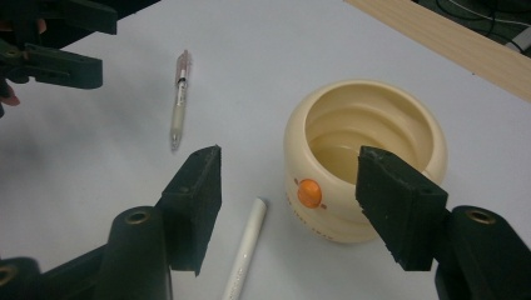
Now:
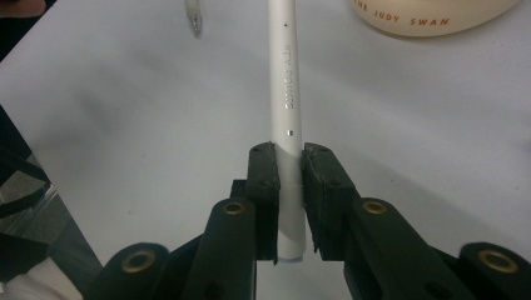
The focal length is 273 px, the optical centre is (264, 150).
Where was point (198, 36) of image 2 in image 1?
[173, 153]
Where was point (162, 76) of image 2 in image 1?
[133, 177]
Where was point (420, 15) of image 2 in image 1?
[317, 229]
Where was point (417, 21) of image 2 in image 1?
[316, 230]
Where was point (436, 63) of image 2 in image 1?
[324, 254]
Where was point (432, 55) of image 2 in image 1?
[324, 247]
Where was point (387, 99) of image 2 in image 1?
[287, 270]
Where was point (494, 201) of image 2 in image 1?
out of view
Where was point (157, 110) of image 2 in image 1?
[120, 207]
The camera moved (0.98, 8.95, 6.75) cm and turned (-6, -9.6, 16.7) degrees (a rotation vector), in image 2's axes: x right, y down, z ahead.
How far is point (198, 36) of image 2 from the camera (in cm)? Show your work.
Same point in image 1: (173, 153)
Lens distortion: small
Without the rotation = (173, 153) rotated by (6, 9.6, -16.7) degrees = (221, 144)
Shift in y = 144 - 36 = 108 px
Pixels from centre = 144 - 150 = -6 px
Depth = (focal length · move down - pixels from centre · move ahead) / shift = (273 · 8.95 - (-6) · 6.75) / 108 = (2443.35 - (-40.5)) / 108 = 2483.85 / 108 = 23.0 cm
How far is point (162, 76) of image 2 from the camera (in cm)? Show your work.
Same point in image 1: (133, 177)
Lens distortion: small
Without the rotation = (133, 177) rotated by (6, 9.6, -16.7) degrees = (194, 175)
Shift in y = 175 - 76 = 99 px
Pixels from centre = 175 - 150 = 25 px
Depth = (focal length · move down - pixels from centre · move ahead) / shift = (273 · 8.95 - 25 · 6.75) / 99 = (2443.35 - 168.75) / 99 = 2274.6 / 99 = 23.0 cm
